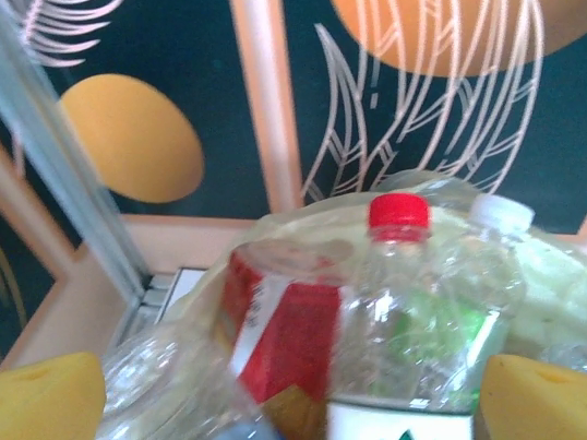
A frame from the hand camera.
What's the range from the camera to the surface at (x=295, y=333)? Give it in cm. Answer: I'd estimate 21.7 cm.
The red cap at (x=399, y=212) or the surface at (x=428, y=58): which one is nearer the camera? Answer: The red cap at (x=399, y=212) is in front.
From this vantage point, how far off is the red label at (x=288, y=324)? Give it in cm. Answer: 21.6 cm, roughly.
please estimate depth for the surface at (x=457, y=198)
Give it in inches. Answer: Around 10.9 in.
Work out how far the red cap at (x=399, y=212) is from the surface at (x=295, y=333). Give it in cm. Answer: Close to 8.1 cm.
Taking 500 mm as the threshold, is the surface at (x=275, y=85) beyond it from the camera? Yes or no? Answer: no
